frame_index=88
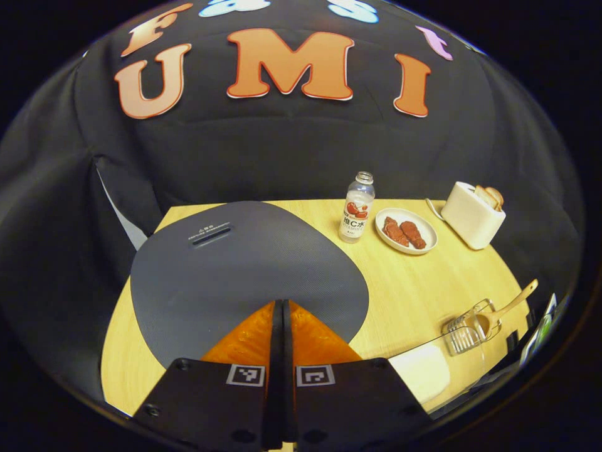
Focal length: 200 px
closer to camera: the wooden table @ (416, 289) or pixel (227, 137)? Looks like the wooden table @ (416, 289).
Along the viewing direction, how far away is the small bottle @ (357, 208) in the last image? Depth: 434mm.
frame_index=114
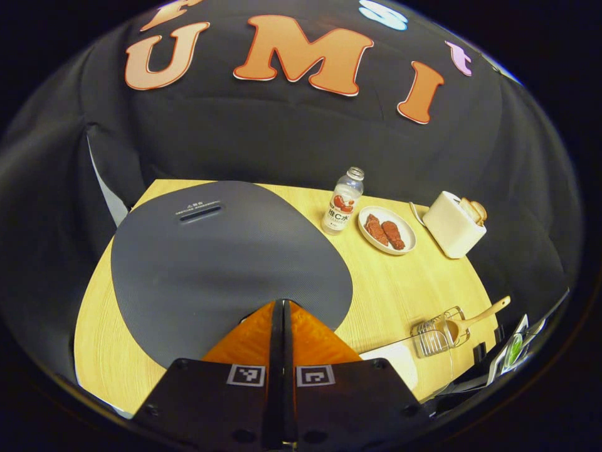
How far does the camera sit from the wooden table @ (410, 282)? It's 438mm away.
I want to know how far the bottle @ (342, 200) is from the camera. The depth is 446mm.
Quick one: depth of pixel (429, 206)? Approximately 855mm.
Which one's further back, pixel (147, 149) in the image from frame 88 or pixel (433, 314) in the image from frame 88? It would be pixel (147, 149) in the image from frame 88.
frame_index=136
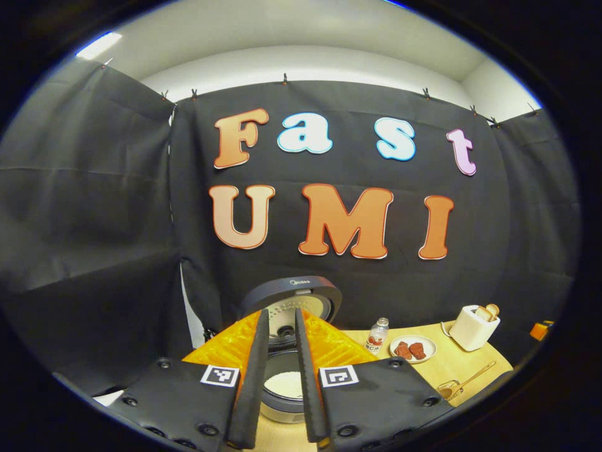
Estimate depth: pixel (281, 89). The depth is 779mm.
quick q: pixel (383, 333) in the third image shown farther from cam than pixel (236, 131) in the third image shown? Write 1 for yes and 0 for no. 0
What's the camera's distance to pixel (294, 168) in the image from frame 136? 795mm from the camera.
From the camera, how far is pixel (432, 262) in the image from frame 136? The depth is 750mm.
